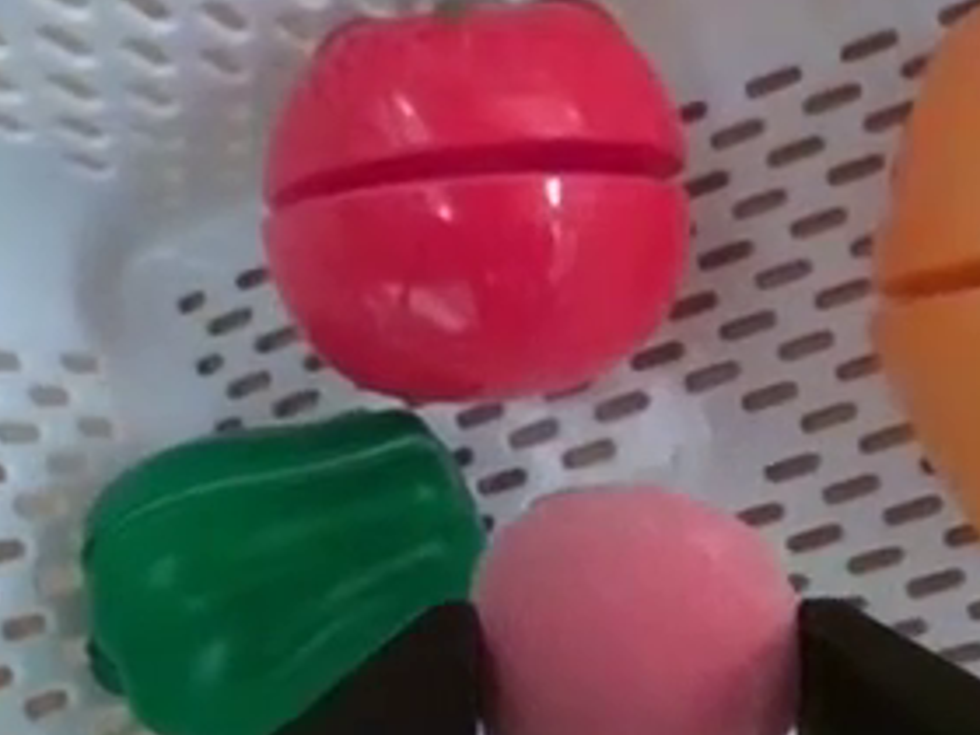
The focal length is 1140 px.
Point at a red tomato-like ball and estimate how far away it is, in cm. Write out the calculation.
Location: (477, 141)
Edge pixels: (268, 230), (678, 179)
Size in pixels = √((678 − 268)² + (230 − 179)²) = 413 px
True size ≈ 4.9 cm
Depth = focal length × true size / size in pixels = 1140 × 4.9 / 413 = 13.5 cm
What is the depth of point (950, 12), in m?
0.166
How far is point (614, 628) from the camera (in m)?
0.097
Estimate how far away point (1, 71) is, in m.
0.135
